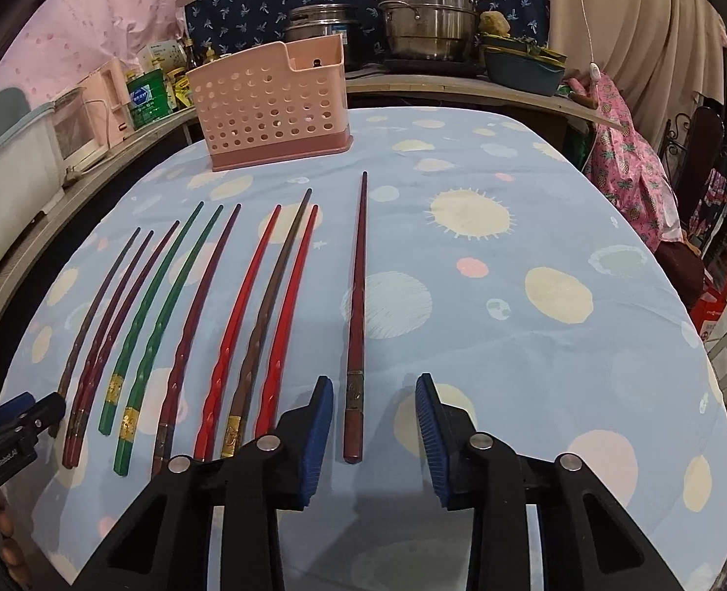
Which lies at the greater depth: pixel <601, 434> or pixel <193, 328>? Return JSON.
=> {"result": "pixel <193, 328>"}
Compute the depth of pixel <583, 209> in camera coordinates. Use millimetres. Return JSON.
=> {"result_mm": 216}
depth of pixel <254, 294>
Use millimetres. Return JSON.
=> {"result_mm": 179}
